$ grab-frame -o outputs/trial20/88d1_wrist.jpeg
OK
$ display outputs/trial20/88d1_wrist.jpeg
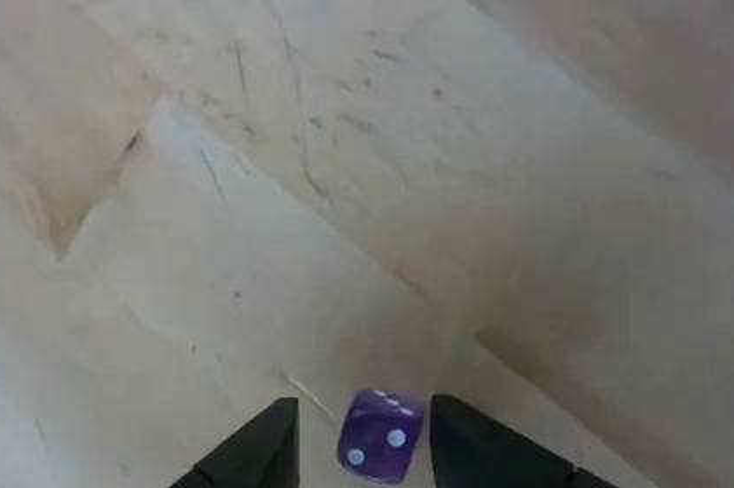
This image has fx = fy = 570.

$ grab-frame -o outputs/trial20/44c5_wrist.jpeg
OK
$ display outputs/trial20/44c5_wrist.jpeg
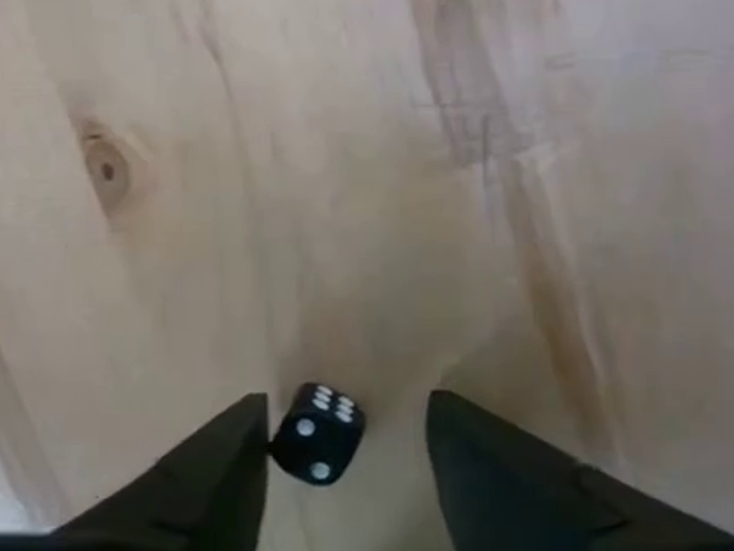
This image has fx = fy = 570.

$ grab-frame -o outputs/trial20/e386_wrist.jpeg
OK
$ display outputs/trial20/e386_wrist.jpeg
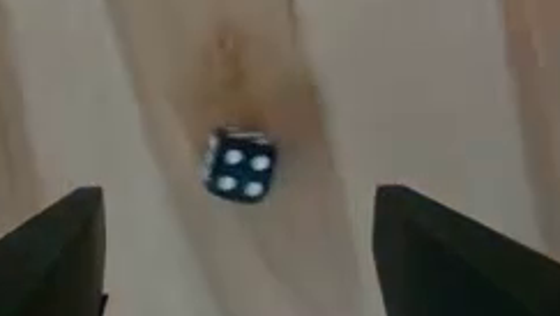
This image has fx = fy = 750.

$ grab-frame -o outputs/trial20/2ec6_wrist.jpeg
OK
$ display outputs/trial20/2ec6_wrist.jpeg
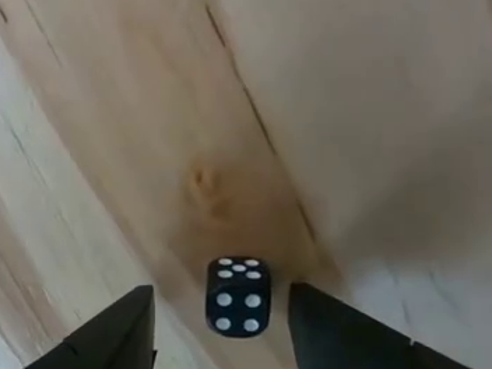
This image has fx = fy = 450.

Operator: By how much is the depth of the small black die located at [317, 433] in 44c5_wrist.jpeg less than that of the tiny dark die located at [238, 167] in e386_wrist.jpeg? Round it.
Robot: 0.06 m
